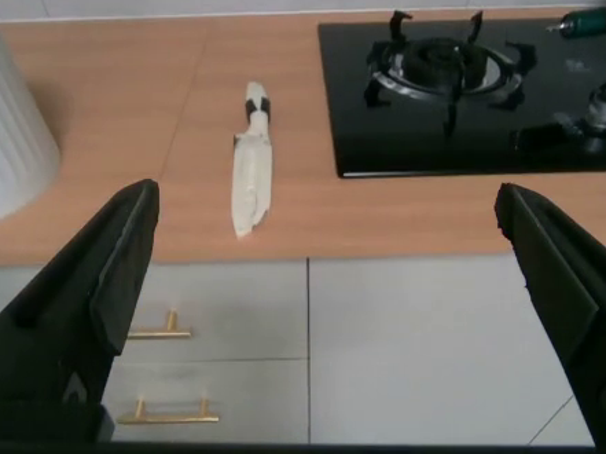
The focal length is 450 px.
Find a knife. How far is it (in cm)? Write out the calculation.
Position in the image: (252, 172)
Edge pixels: (234, 158), (272, 160)
Size in pixels = √((272 - 234)² + (160 - 158)²) = 38 px
Physical size ≈ 4.3 cm
Depth = focal length · physical size / size in pixels = 450 · 4.3 / 38 = 50.9 cm
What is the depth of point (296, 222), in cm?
44.3
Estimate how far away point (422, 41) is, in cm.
67.6
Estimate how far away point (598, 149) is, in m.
0.504
